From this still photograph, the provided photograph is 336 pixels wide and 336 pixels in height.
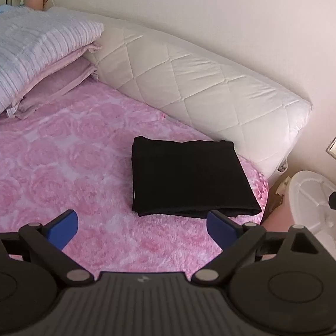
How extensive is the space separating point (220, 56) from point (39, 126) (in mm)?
694

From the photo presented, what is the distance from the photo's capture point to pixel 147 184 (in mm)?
568

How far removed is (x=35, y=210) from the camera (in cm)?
49.1

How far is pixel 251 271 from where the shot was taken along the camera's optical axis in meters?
0.066

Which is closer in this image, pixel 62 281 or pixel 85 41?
pixel 62 281

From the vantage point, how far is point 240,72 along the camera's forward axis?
0.659m

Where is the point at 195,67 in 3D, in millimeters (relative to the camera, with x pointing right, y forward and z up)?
(97, 690, 338)

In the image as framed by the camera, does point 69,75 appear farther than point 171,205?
Yes

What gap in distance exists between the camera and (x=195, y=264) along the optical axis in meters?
0.475

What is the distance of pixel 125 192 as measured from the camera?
1.929ft

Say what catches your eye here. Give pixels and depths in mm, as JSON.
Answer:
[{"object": "pink bed", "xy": [29, 178], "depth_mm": 547}, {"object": "white headboard", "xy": [205, 89], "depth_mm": 699}, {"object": "black cloth", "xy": [190, 178], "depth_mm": 605}]

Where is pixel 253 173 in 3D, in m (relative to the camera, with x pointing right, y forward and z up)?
(0.294, 0.714, -0.019)

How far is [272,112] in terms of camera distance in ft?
2.146

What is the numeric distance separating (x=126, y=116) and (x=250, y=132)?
1.486ft

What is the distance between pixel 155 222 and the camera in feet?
1.757

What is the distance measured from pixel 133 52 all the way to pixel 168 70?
159 millimetres

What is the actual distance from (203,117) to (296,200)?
1.411 feet

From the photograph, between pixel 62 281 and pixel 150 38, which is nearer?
pixel 62 281
